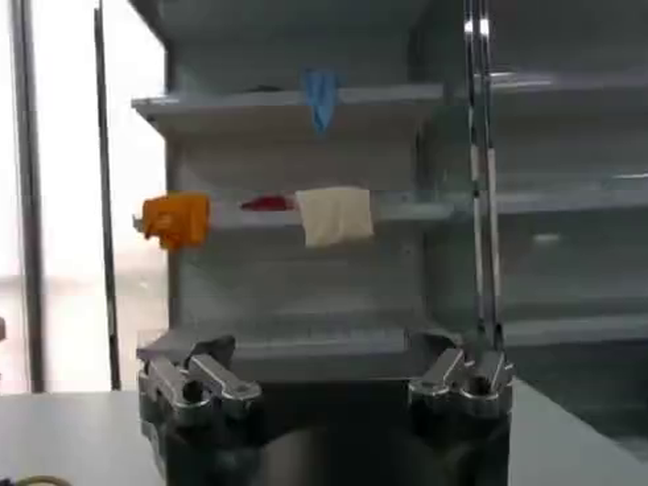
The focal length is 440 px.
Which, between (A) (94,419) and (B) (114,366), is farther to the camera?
(B) (114,366)

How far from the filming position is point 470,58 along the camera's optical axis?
1.094m

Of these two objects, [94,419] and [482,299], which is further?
[482,299]

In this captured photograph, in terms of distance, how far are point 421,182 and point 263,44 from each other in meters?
0.767

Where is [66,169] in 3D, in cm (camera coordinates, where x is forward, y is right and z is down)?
(180.7, -108.5, -30.8)

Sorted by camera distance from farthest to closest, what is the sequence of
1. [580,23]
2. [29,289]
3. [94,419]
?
1. [29,289]
2. [580,23]
3. [94,419]

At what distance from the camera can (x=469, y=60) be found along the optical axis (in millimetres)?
1094

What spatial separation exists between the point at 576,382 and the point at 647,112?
3.086ft

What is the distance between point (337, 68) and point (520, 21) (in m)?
0.623

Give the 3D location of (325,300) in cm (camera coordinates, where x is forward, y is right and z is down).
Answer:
(155.9, 0.4, 20.5)

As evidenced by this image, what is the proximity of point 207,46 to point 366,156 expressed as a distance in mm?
709

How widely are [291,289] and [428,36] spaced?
0.939 meters

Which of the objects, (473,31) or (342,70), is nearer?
(473,31)

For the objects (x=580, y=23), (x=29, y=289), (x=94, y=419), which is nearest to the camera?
(x=94, y=419)

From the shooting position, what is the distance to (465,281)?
1186 millimetres

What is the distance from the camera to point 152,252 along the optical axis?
1768 millimetres

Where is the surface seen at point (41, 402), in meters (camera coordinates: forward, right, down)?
(0.620, -0.415, 0.233)

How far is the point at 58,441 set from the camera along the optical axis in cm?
48.7

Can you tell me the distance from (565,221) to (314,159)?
893mm

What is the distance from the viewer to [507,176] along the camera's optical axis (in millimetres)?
1532

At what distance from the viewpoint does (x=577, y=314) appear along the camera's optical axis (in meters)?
1.363

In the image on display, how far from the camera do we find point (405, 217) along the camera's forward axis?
1229mm

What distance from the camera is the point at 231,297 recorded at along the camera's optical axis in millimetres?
1556
